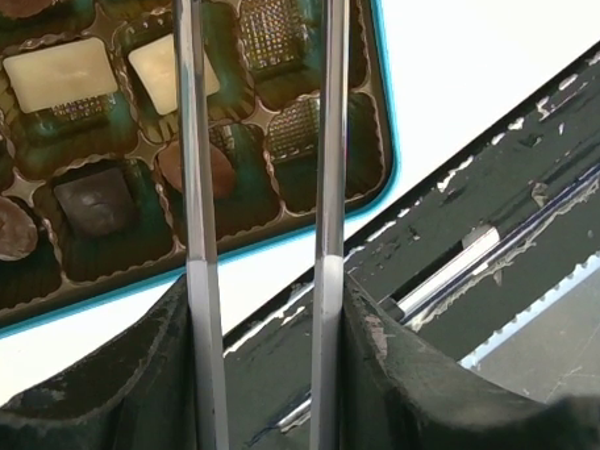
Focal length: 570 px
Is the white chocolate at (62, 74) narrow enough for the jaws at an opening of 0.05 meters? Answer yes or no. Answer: yes
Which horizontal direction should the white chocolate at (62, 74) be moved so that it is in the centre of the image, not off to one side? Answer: right
